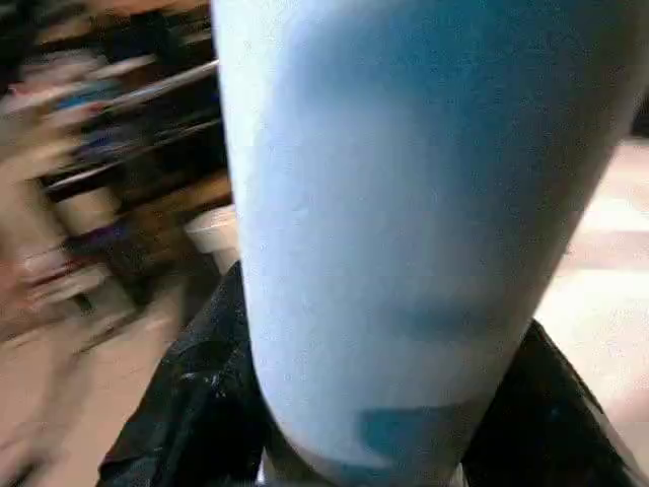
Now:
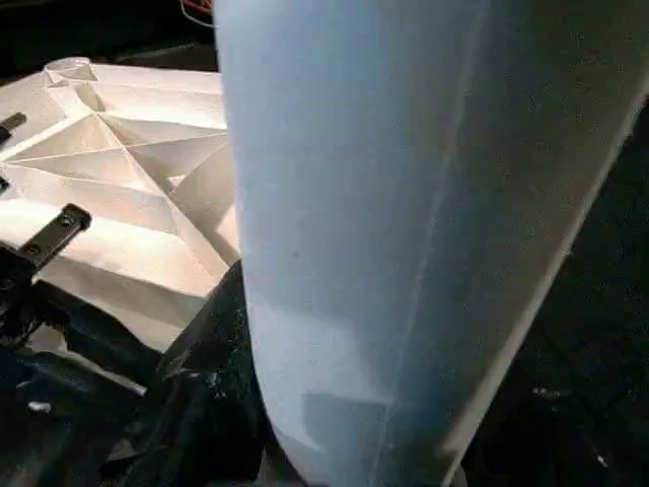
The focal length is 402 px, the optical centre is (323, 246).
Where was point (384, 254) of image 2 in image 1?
out of view
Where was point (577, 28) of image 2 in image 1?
on the gripper
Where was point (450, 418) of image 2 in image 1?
on the gripper
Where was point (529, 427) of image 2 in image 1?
on the gripper
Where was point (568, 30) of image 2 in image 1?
on the gripper
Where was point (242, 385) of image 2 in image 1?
on the gripper
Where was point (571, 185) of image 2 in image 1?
on the gripper
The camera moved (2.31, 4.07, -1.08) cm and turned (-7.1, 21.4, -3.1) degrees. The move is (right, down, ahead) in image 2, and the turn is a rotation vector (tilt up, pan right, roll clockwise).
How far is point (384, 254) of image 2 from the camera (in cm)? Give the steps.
Match in image 1: out of view, so can't triangulate
Depth by eye: about 4.9 cm
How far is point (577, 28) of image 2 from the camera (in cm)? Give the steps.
Match in image 1: it moves with the camera, so can't triangulate
Depth by eye: about 3.6 cm
